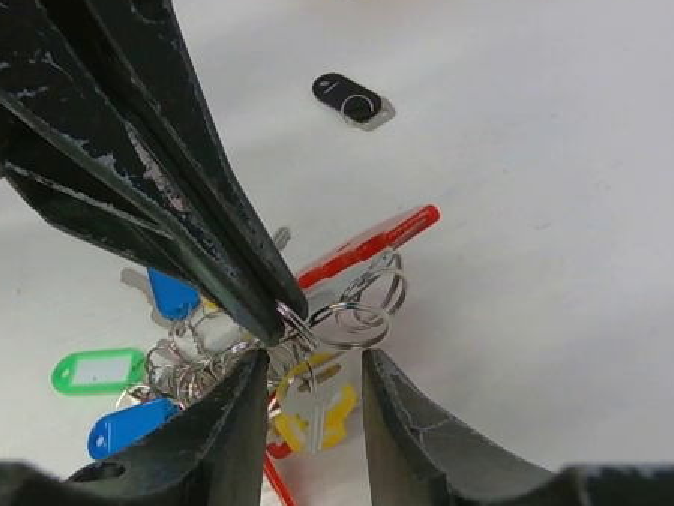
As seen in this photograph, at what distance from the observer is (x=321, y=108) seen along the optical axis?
35.3 cm

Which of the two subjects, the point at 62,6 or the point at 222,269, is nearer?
the point at 62,6

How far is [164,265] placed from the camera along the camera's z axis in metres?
0.155

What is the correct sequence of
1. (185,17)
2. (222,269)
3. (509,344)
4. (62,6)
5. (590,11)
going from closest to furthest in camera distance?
(62,6)
(222,269)
(509,344)
(590,11)
(185,17)

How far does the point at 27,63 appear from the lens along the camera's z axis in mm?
105

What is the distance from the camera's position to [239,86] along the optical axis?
0.375 m

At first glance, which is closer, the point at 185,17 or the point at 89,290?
the point at 89,290

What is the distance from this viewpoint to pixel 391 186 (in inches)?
12.35

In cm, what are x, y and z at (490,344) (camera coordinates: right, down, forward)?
(6.7, 4.1, 25.8)

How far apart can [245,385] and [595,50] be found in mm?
317

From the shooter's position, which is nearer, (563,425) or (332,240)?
(563,425)

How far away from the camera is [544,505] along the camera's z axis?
38mm

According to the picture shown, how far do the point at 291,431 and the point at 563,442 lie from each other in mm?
115

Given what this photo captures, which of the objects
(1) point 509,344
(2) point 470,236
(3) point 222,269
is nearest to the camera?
(3) point 222,269

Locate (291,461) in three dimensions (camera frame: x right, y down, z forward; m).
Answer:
(-0.019, 0.088, 0.242)

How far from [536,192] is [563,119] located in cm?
5.1

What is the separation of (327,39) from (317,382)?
10.70 inches

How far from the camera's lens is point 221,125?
35.9cm

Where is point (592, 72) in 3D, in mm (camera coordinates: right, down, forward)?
(142, -100, 335)

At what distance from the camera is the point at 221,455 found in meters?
0.080

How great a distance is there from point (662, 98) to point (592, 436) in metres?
0.191

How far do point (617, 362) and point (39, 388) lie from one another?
0.879 feet

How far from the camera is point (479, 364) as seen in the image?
0.254m
